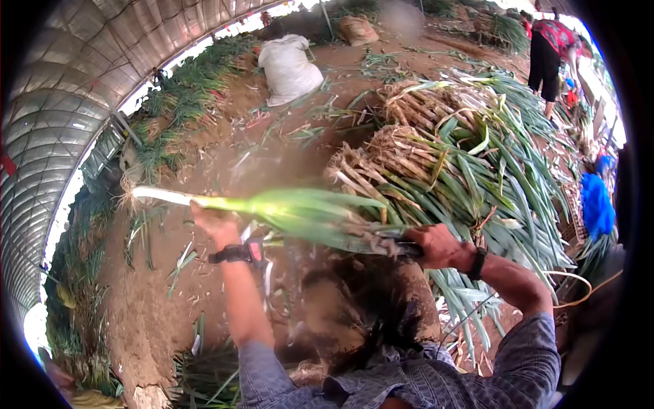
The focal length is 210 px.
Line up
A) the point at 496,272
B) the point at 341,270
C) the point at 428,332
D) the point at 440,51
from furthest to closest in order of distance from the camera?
the point at 440,51 > the point at 341,270 > the point at 428,332 > the point at 496,272

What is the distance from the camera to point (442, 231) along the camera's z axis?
0.364 metres

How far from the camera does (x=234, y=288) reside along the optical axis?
35.7cm

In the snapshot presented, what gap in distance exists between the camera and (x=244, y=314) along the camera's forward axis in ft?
1.088

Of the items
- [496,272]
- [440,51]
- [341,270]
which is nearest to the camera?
[496,272]

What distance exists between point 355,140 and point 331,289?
1050 millimetres

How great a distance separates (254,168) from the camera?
1518mm

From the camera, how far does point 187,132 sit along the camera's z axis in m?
1.753

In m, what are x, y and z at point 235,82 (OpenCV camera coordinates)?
(-0.790, -1.160, 1.795)

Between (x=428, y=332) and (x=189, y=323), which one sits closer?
(x=428, y=332)

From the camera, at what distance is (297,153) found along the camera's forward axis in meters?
1.435

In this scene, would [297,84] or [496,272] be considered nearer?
[496,272]

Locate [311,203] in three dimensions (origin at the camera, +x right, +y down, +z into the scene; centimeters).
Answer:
(-0.6, 1.7, 51.0)

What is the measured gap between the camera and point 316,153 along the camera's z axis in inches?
54.61

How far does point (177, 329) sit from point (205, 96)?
210.8 centimetres

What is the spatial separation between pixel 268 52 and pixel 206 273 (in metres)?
1.740

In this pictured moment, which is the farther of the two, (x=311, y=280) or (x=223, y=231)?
(x=311, y=280)

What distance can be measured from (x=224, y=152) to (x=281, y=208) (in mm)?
1466

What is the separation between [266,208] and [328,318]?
12.41 inches

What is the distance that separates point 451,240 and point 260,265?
403mm

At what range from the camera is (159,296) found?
1150 millimetres

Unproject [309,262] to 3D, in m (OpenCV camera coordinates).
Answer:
(-0.019, 0.334, 1.024)

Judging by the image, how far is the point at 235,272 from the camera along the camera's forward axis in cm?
37.3
